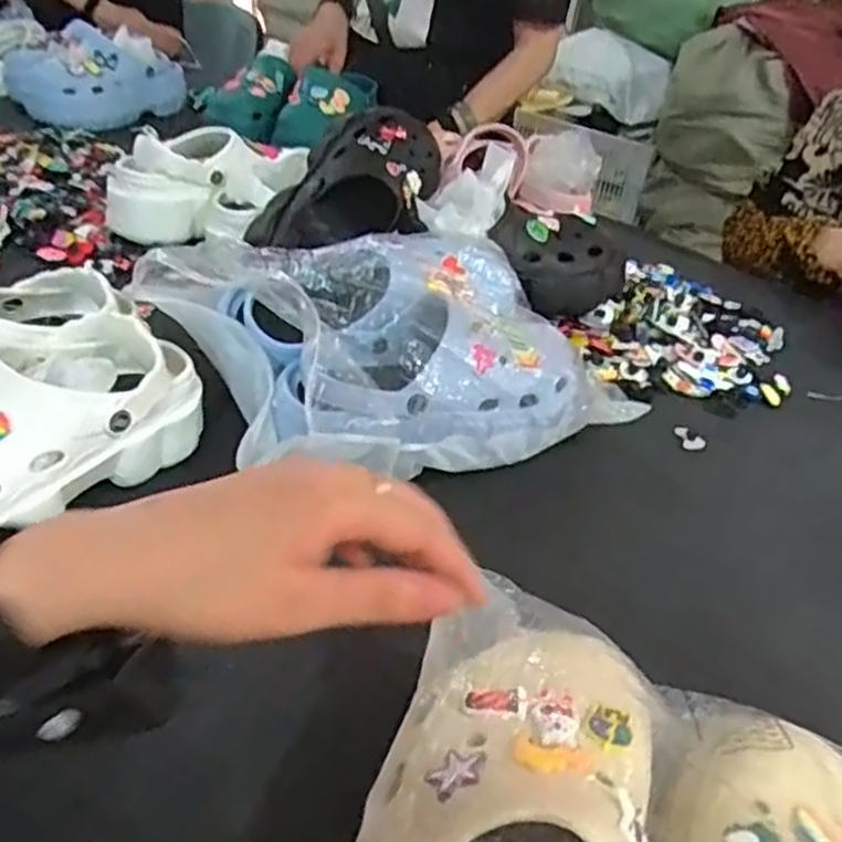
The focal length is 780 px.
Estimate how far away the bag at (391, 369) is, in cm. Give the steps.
Opposite edges: (135, 269), (647, 408)
Physical size ≈ 43.0 cm
Apparent size = sqrt((647 - 135)^2 + (408 - 269)^2) = 531 px
Depth = focal length * physical size / apparent size = 780 * 43.0 / 531 = 63.2 cm
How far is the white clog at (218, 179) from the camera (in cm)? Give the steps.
Opposite edges: (107, 181), (304, 173)
Physical size ≈ 22.2 cm
Apparent size = sqrt((304 - 107)^2 + (181 - 173)^2) = 197 px
Depth = focal length * physical size / apparent size = 780 * 22.2 / 197 = 87.9 cm
